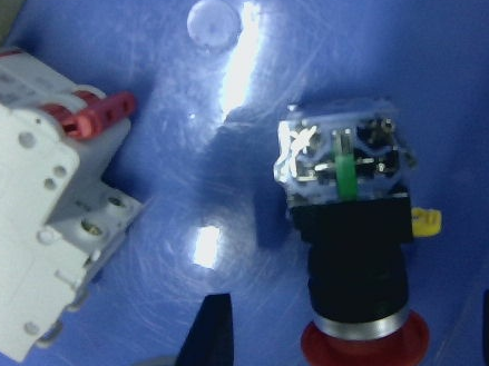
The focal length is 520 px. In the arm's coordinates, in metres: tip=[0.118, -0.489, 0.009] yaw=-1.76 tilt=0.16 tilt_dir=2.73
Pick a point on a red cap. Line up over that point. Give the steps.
Red cap: pixel (377, 362)
Going straight down, the gripper lands at: (354, 312)
Error right in the image ≈ 0.005 m
Error up in the image ≈ 0.000 m
Image right, in the arm's axes = (cos(yaw), sin(yaw)) = (cos(-1.76), sin(-1.76)) = (-0.188, -0.982)
Image up, in the arm's axes = (-sin(yaw), cos(yaw)) = (0.982, -0.188)
Move = error right · image right + error up · image up = 0.005 · (-0.188, -0.982) + 0.000 · (0.982, -0.188) = (-0.001, -0.005) m
Goal = tip + move = (0.118, -0.489) + (-0.001, -0.005) = (0.117, -0.494) m
Length of the move = √((-0.001)² + (-0.005)²) = 0.005 m
Lined up before moving (within 0.02 m)? 0.005 < 0.02, so yes
